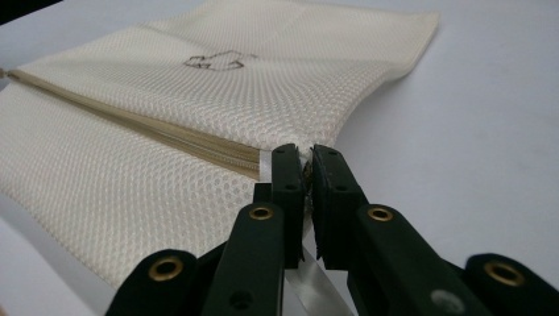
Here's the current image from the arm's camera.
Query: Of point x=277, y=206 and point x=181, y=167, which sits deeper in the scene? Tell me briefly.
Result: Point x=181, y=167, by depth.
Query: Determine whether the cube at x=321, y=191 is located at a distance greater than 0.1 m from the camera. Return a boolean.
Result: No cube in view, so I can't say.
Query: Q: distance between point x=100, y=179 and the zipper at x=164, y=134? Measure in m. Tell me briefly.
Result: Somewhere around 0.044 m.
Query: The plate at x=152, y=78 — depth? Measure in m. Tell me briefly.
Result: I can't spot any plate.
